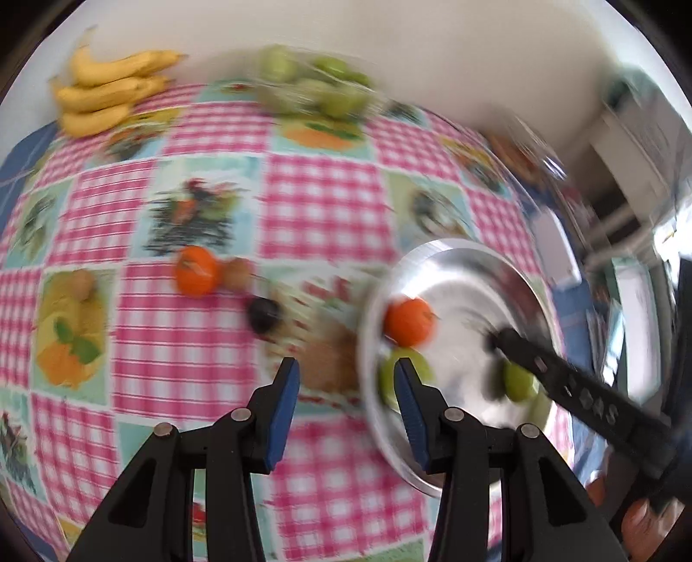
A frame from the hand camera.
Please estimate how far the small brown fruit located at (237, 273) lies from the worktop located at (329, 203).
Answer:
114 millimetres
Width of the loose cherry located at (263, 314) please.
Answer:
25 millimetres
Depth estimate for the worktop located at (329, 203), please.
Answer:
240 millimetres
